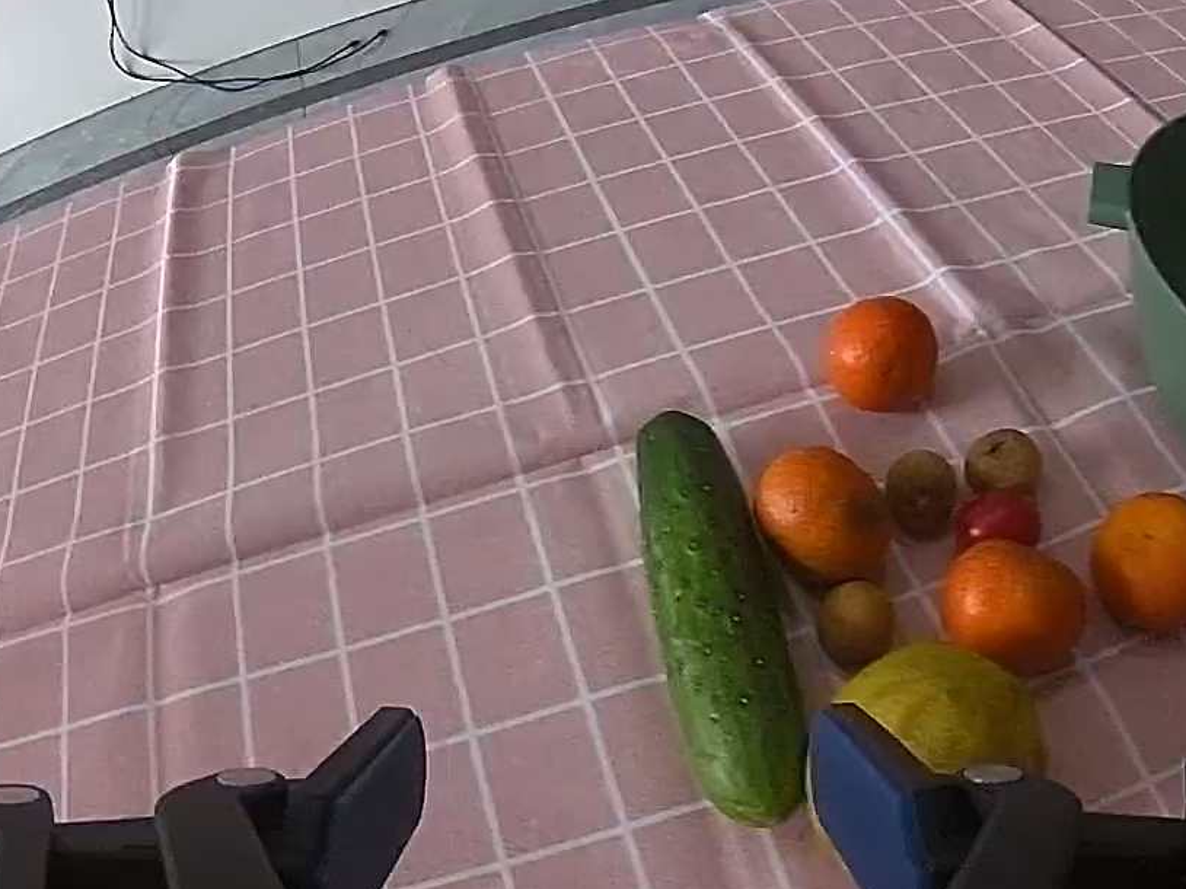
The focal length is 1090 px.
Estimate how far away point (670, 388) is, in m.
0.42
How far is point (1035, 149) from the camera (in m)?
0.51
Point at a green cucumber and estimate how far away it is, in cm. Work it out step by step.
Location: (735, 691)
Opposite edges: (656, 631), (778, 606)
Apparent span = √((778 − 656)² + (631 − 606)²) = 125 px
Physical span ≈ 3.7 cm
Depth = focal length × physical span / apparent span = 1090 × 3.7 / 125 = 32.3 cm
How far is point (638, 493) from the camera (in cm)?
36.7
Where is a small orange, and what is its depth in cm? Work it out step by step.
Location: (880, 356)
Opposite edges: (823, 354), (937, 354)
Apparent span = 937 − 823 = 114 px
Physical span ≈ 4.2 cm
Depth = focal length × physical span / apparent span = 1090 × 4.2 / 114 = 40.2 cm
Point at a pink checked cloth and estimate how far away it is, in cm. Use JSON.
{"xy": [248, 448], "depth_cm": 44.5}
